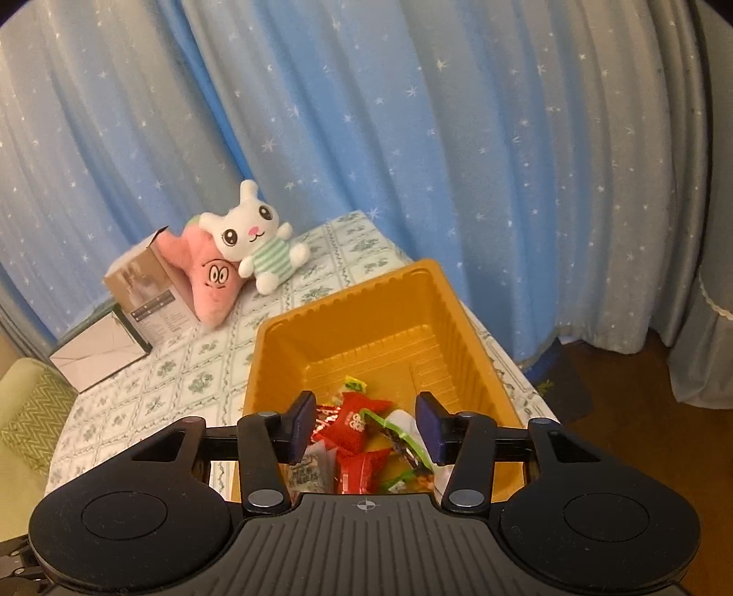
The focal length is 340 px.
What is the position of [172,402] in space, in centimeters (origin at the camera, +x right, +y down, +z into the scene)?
(-28.8, 12.6, 44.5)

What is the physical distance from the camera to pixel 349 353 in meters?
0.395

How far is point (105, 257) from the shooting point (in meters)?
0.809

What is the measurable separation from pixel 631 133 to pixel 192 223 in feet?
3.350

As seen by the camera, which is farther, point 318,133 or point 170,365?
point 318,133

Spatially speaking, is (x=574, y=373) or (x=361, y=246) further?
(x=574, y=373)

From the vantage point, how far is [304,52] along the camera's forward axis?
550 mm

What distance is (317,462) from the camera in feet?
0.849

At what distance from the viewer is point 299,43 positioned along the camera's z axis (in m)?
0.534

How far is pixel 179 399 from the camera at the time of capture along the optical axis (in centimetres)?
44.4

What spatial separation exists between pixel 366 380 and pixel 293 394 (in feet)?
0.261

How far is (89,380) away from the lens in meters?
0.586

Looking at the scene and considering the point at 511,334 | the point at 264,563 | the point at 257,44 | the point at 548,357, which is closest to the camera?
the point at 264,563

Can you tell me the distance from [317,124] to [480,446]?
2.370 feet

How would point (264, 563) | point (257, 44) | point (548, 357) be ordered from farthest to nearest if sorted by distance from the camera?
point (548, 357), point (257, 44), point (264, 563)

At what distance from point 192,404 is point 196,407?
0.52 inches

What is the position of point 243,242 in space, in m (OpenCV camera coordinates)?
(-0.201, -0.123, 0.531)

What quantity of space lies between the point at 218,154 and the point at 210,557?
758 mm

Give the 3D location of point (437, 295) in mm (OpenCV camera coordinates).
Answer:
(70, -21, 330)

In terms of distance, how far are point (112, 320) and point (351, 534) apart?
69.5cm

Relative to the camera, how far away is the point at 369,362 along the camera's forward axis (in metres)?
0.373

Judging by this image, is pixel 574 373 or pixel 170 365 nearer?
pixel 170 365

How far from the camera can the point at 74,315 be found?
973 millimetres
